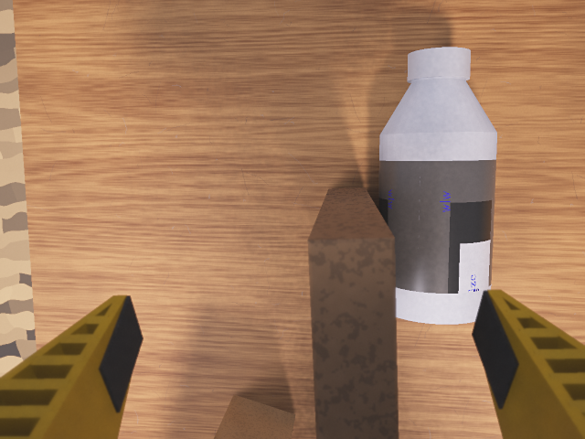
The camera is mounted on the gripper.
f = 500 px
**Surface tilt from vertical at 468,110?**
around 48°

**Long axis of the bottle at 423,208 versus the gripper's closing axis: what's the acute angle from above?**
around 89°

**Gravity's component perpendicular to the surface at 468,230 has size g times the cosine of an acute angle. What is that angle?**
around 22°

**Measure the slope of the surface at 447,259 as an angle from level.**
around 2°

